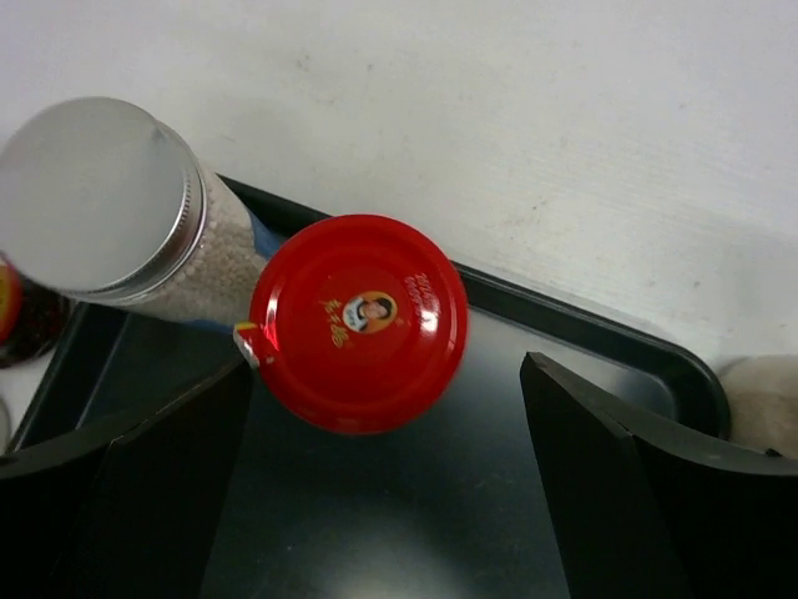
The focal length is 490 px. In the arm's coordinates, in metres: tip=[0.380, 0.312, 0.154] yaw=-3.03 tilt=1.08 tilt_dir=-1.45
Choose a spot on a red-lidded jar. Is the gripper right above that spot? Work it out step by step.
Red-lidded jar: pixel (353, 336)
Where the gripper would land: (384, 367)
Gap right in the image: about -0.009 m
Gap up in the image: about 0.009 m
Image right, in the arm's axes = (cos(yaw), sin(yaw)) = (cos(-3.03), sin(-3.03)) = (-0.994, -0.111)
Image up, in the arm's axes = (-sin(yaw), cos(yaw)) = (0.111, -0.994)
Move = gap right * image right + gap up * image up = -0.009 * (-0.994, -0.111) + 0.009 * (0.111, -0.994) = (0.010, -0.008) m
Target = tip + move = (0.380, 0.312) + (0.010, -0.008) = (0.390, 0.304) m
Length of the move = sqrt(0.010^2 + (-0.008)^2) = 0.013 m
Lined up (within 0.02 m)? 0.013 < 0.02, so yes
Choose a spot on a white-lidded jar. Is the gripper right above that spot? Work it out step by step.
White-lidded jar: pixel (115, 217)
Where the gripper would land: (384, 367)
Gap right in the image: about -0.074 m
Gap up in the image: about 0.040 m
Image right, in the arm's axes = (cos(yaw), sin(yaw)) = (cos(-3.03), sin(-3.03)) = (-0.994, -0.111)
Image up, in the arm's axes = (-sin(yaw), cos(yaw)) = (0.111, -0.994)
Move = gap right * image right + gap up * image up = -0.074 * (-0.994, -0.111) + 0.040 * (0.111, -0.994) = (0.078, -0.032) m
Target = tip + move = (0.380, 0.312) + (0.078, -0.032) = (0.458, 0.280) m
Length of the move = sqrt(0.078^2 + (-0.032)^2) = 0.084 m
Lined up (within 0.02 m)? 0.084 >= 0.02, so no
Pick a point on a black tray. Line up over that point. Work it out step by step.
Black tray: pixel (430, 508)
Where the gripper would land: (384, 367)
Gap right in the image: about 0.017 m
Gap up in the image: about -0.065 m
Image right, in the arm's axes = (cos(yaw), sin(yaw)) = (cos(-3.03), sin(-3.03)) = (-0.994, -0.111)
Image up, in the arm's axes = (-sin(yaw), cos(yaw)) = (0.111, -0.994)
Move = gap right * image right + gap up * image up = 0.017 * (-0.994, -0.111) + (-0.065) * (0.111, -0.994) = (-0.024, 0.063) m
Target = tip + move = (0.380, 0.312) + (-0.024, 0.063) = (0.356, 0.375) m
Length of the move = sqrt((-0.024)^2 + 0.063^2) = 0.067 m
Lined up already (within 0.02 m)? 0.067 >= 0.02, so no
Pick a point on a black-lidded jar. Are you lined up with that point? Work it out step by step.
Black-lidded jar: pixel (34, 312)
Where the gripper would land: (384, 367)
Gap right in the image: about -0.189 m
Gap up in the image: about 0.038 m
Image right, in the arm's axes = (cos(yaw), sin(yaw)) = (cos(-3.03), sin(-3.03)) = (-0.994, -0.111)
Image up, in the arm's axes = (-sin(yaw), cos(yaw)) = (0.111, -0.994)
Move = gap right * image right + gap up * image up = -0.189 * (-0.994, -0.111) + 0.038 * (0.111, -0.994) = (0.192, -0.017) m
Target = tip + move = (0.380, 0.312) + (0.192, -0.017) = (0.572, 0.295) m
Length of the move = sqrt(0.192^2 + (-0.017)^2) = 0.193 m
Lined up (within 0.02 m)? 0.193 >= 0.02, so no
